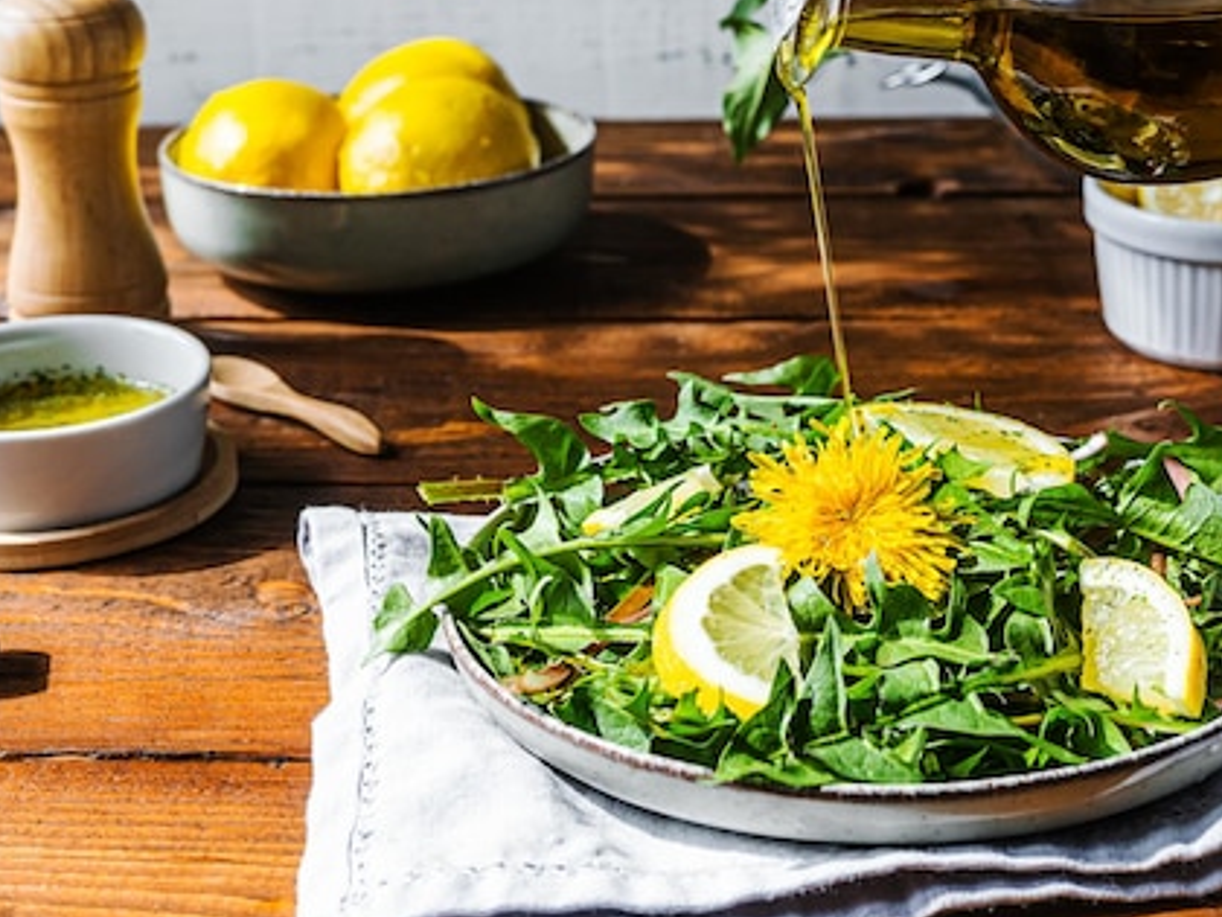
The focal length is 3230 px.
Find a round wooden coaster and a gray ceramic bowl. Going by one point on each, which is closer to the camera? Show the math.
Round wooden coaster: pixel (56, 540), depth ~ 92.4 cm
Gray ceramic bowl: pixel (388, 219), depth ~ 112.0 cm
Depths: 92.4 < 112.0
Answer: round wooden coaster
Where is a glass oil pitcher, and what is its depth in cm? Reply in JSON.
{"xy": [1098, 10], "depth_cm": 84.8}
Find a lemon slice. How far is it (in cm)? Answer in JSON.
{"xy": [979, 443], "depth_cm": 89.6}
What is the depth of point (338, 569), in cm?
90.4
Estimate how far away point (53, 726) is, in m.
0.840
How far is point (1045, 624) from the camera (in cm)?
79.7
